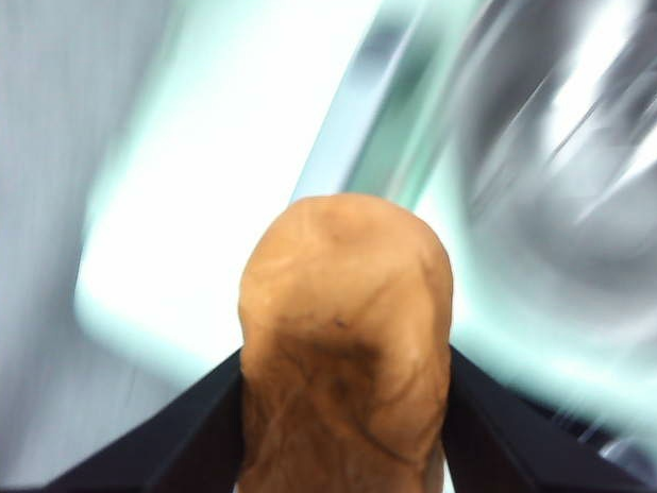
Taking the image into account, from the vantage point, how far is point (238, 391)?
10.2 cm

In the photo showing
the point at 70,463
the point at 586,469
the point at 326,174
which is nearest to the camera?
the point at 586,469

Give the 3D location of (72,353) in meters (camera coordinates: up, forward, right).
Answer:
(-0.084, 0.382, -0.200)

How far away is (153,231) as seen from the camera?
27.2 centimetres

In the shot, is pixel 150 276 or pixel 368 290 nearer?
pixel 368 290

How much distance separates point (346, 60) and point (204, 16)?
101 mm

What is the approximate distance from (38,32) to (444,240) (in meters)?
0.446

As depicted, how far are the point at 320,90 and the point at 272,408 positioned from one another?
0.647 ft

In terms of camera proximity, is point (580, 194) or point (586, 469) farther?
point (580, 194)

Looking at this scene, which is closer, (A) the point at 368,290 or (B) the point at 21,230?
(A) the point at 368,290

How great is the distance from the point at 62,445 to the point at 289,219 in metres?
0.366

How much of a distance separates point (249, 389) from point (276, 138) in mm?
182

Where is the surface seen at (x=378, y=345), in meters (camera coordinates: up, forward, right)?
(-0.018, 0.086, 0.009)

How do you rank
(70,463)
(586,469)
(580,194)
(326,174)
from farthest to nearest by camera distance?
(70,463), (580,194), (326,174), (586,469)

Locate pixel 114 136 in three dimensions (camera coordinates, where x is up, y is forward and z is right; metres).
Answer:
(0.093, 0.408, -0.180)

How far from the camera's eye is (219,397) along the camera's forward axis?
3.67 inches

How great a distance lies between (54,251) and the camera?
0.406 meters

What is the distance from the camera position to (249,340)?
0.094 m

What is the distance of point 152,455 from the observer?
75 mm

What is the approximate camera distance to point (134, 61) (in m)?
0.417

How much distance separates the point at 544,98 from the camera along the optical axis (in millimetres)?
231

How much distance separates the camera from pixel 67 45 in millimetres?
445

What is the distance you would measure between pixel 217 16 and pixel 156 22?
165 mm
